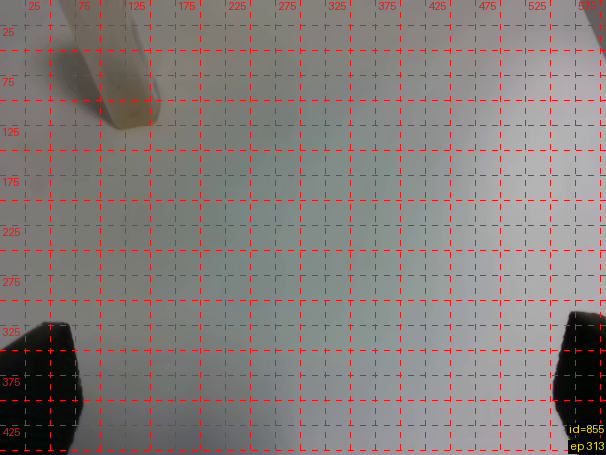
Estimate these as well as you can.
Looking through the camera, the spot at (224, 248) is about 413 mm away.
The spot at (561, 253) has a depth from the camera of 420 mm.
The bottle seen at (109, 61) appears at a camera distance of 414 mm.
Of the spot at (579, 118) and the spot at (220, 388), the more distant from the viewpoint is the spot at (579, 118).
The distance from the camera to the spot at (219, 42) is 542 mm.
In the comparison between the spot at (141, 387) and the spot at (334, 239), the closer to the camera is the spot at (141, 387).
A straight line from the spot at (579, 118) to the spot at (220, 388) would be 376 mm long.
